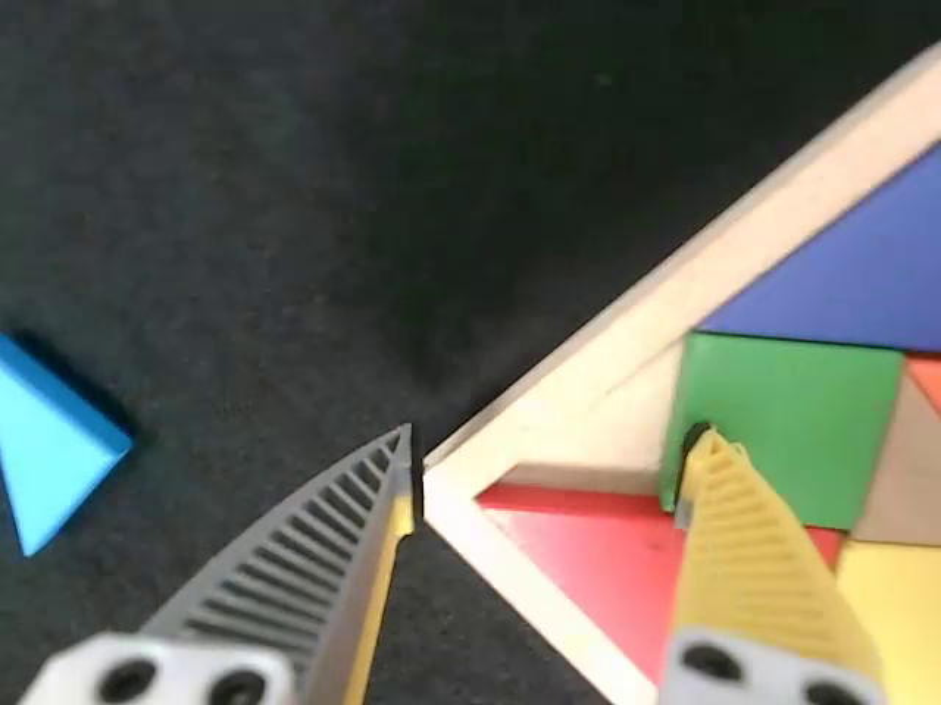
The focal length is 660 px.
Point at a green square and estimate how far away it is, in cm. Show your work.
Location: (794, 417)
Opposite edges: (669, 419), (884, 441)
Apparent size = √((884 - 669)² + (441 - 419)²) = 216 px
Physical size ≈ 4.1 cm
Distance = focal length × physical size / apparent size = 660 × 4.1 / 216 = 12.5 cm
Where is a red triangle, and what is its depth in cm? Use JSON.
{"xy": [590, 544], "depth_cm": 14.2}
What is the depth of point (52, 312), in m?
0.147
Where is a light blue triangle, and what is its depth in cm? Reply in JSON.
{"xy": [53, 439], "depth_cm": 14.3}
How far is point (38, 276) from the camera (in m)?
0.145
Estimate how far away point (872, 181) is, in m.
0.119
